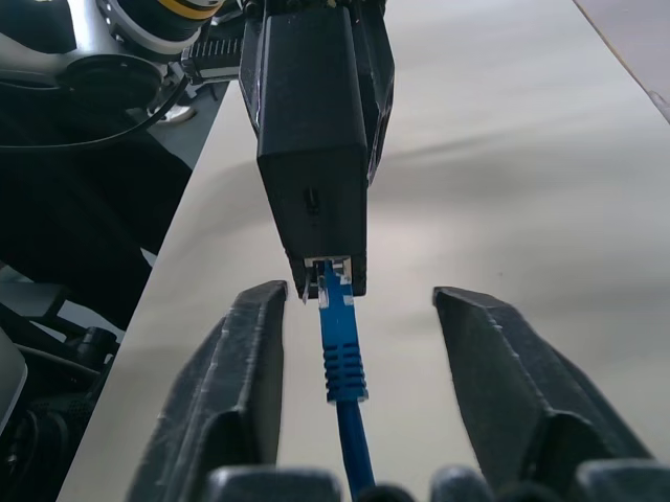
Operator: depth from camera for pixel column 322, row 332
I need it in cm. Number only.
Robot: 10.0
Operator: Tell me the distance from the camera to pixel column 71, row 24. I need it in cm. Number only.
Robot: 24.3
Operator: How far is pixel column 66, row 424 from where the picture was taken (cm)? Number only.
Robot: 30.1
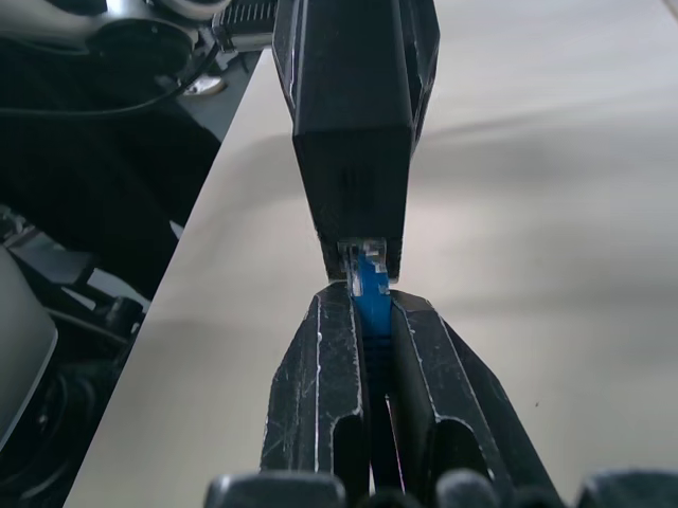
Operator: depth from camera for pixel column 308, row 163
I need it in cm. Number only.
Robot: 7.6
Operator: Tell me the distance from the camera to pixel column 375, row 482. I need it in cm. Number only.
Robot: 7.0
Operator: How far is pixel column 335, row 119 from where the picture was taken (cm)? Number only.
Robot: 7.1
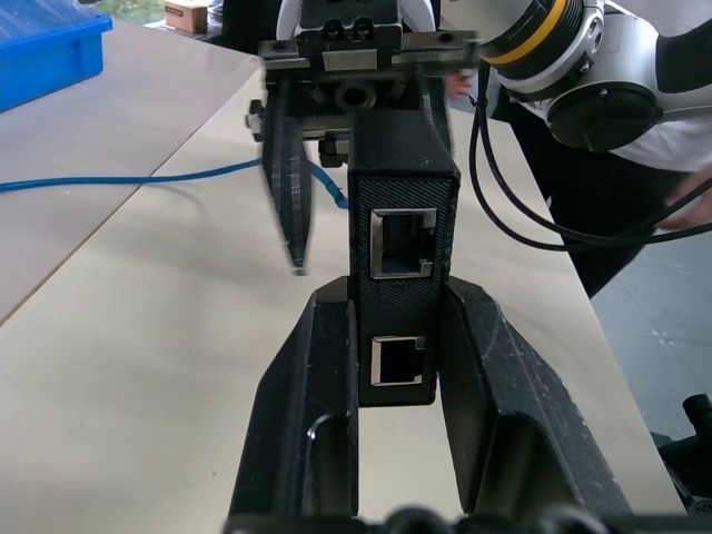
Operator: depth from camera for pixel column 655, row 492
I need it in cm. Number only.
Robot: 24.5
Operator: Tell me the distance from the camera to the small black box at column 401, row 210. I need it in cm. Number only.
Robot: 7.9
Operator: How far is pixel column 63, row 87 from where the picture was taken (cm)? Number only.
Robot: 46.1
